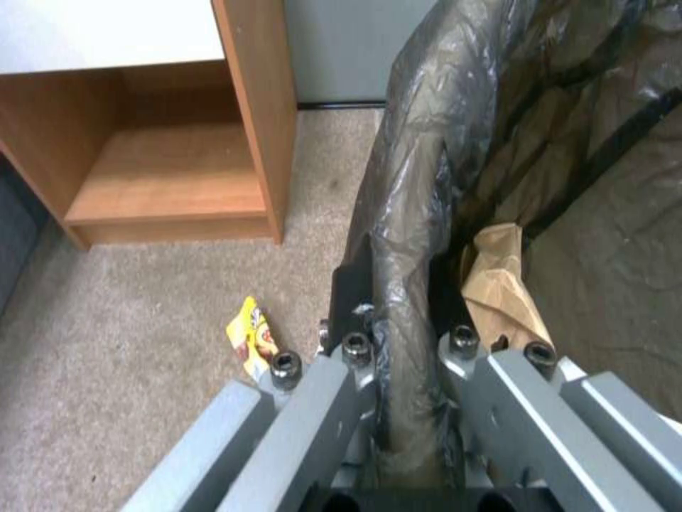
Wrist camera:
depth offset the spot at pixel column 353, row 168 relative to the spot at pixel column 650, row 110	21.8 inches
additional distance the spot at pixel column 238, row 130 beyond the spot at pixel column 485, row 257	18.2 inches
the spot at pixel column 20, row 301 vs the spot at pixel column 626, row 42 closest	The spot at pixel column 626, row 42
the spot at pixel column 98, row 318 range from camera	23.4 inches
line length the spot at pixel column 485, row 257 to the spot at pixel column 650, row 110	4.2 inches
range the spot at pixel column 98, row 318 to the spot at pixel column 238, row 130	14.3 inches
est. distance the spot at pixel column 353, row 168 to the spot at pixel column 626, row 42	23.1 inches
